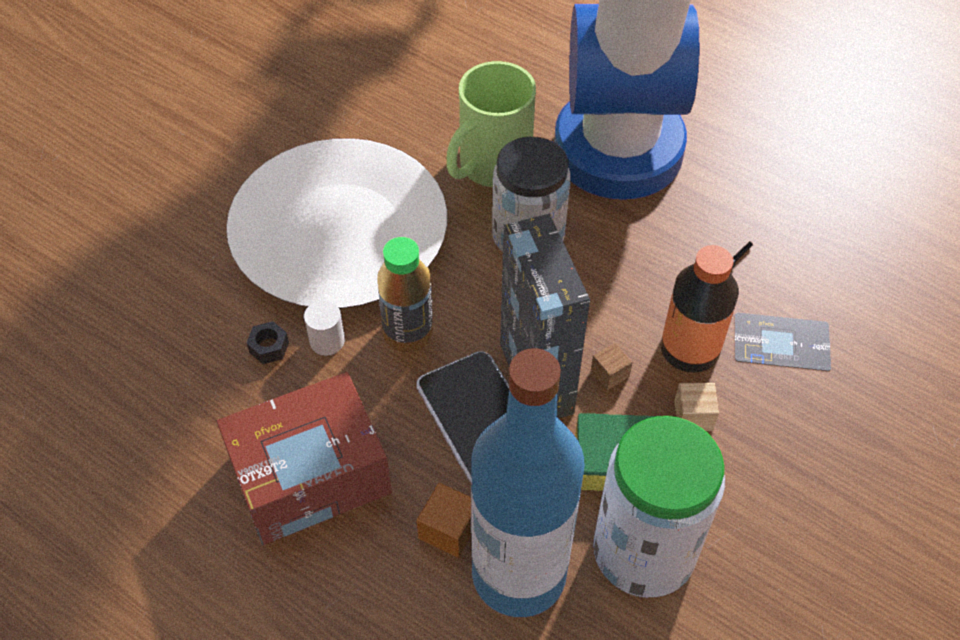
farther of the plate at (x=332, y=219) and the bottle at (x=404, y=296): The plate
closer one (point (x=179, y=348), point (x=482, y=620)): Point (x=482, y=620)
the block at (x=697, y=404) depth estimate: 98 cm
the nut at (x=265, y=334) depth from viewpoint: 105 cm
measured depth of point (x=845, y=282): 110 cm
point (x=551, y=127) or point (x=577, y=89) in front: Point (x=577, y=89)
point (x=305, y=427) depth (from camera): 93 cm
